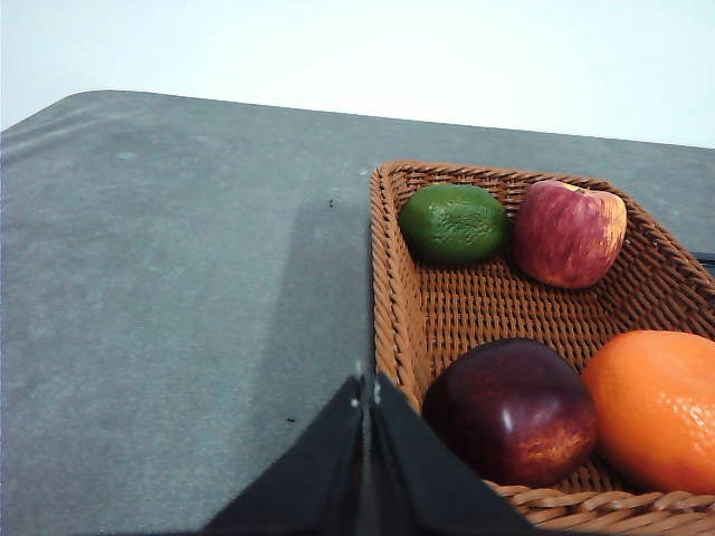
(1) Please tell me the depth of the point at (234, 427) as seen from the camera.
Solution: 25.2 cm.
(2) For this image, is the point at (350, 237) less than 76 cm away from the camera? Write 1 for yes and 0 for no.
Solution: 1
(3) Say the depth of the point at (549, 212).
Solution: 33.2 cm.
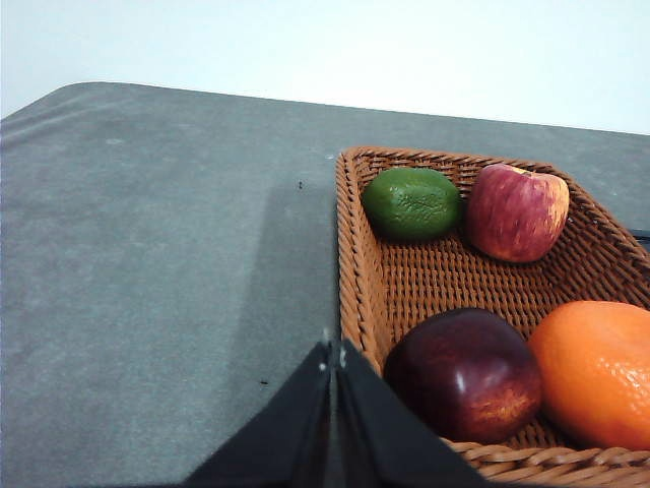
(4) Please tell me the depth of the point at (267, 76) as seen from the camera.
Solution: 68.4 cm.
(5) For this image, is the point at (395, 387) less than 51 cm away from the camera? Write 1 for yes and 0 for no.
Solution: 1
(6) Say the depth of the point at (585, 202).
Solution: 35.0 cm.
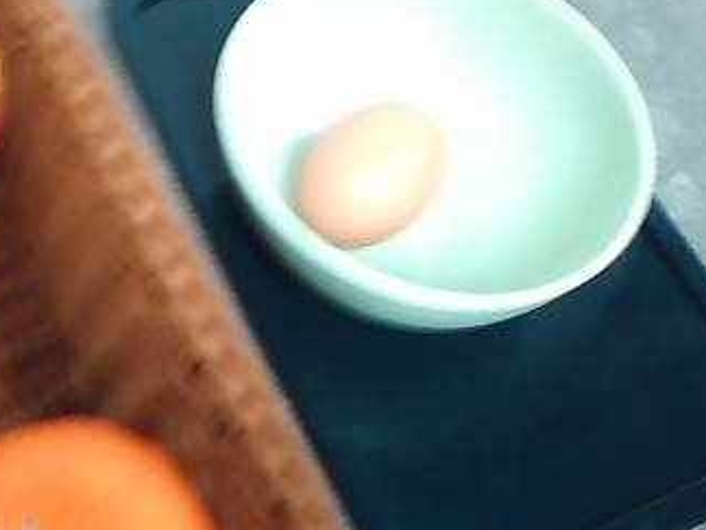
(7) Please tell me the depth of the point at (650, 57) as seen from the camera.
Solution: 43.9 cm.
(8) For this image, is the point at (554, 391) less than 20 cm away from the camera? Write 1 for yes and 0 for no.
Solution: 0
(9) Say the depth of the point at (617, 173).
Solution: 33.2 cm.
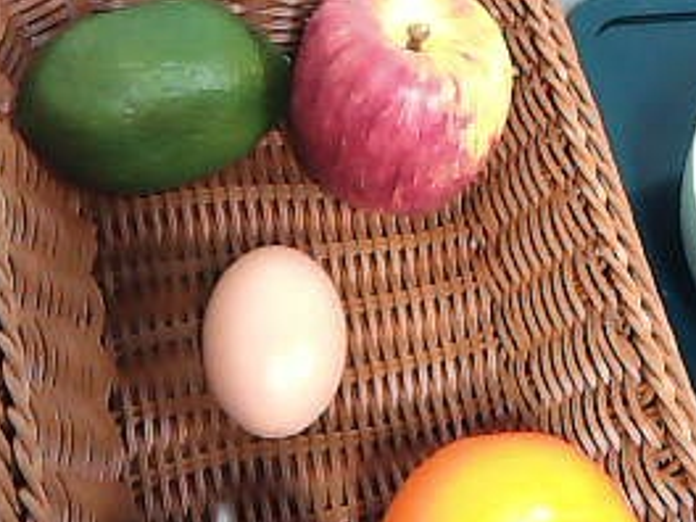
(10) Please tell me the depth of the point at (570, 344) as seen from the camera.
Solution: 38.3 cm.
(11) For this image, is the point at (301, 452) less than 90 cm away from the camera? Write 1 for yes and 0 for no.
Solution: 1
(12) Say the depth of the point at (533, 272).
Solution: 39.8 cm.
